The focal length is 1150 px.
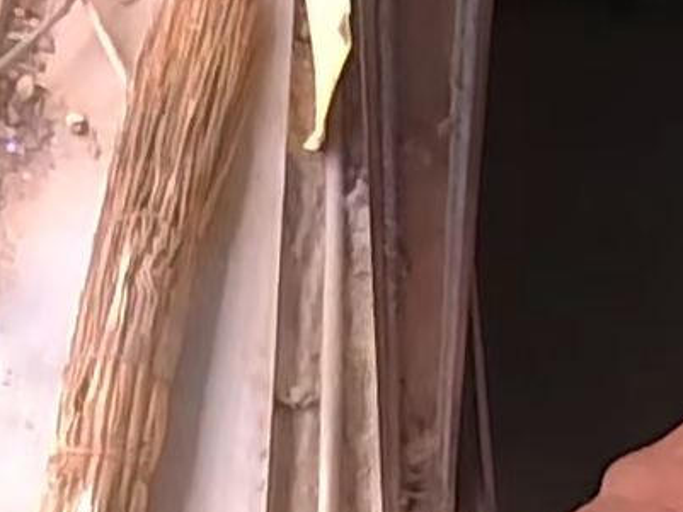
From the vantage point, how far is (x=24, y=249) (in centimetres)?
52.4

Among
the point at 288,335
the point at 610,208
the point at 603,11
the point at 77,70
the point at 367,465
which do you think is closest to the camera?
the point at 367,465

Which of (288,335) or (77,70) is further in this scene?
(77,70)

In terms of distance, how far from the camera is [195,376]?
45.7cm

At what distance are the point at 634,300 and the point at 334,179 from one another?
5.725 ft

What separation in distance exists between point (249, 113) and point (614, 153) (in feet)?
5.058

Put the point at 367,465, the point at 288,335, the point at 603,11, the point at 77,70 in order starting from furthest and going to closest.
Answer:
the point at 603,11 → the point at 77,70 → the point at 288,335 → the point at 367,465

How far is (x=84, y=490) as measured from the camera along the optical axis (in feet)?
1.340

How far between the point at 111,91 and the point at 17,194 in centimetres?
6.7

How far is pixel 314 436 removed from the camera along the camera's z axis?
0.435 m

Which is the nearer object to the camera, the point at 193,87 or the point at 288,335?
the point at 288,335

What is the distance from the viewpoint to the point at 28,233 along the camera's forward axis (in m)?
0.529

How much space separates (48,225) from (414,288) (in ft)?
0.914

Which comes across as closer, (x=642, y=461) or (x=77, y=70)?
(x=642, y=461)

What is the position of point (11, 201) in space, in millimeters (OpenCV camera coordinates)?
(-149, -25, 542)

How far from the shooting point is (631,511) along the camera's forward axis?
1.219ft

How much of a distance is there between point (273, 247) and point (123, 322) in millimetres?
87

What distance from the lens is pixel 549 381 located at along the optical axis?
85.27 inches

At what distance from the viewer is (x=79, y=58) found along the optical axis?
582 mm

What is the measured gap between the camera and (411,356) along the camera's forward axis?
32.2 centimetres

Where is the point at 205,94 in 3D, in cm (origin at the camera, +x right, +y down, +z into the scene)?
(-6.0, -7.2, 52.5)

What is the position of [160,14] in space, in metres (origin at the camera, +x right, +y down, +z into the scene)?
(-0.085, -0.115, 0.562)

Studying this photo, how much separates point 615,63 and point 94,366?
5.176 feet
